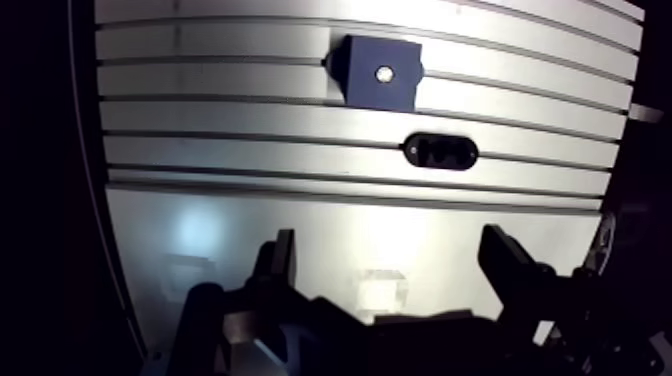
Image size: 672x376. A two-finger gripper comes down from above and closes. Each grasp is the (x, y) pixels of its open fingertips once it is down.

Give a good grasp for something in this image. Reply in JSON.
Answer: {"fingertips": [[435, 172], [441, 130]]}

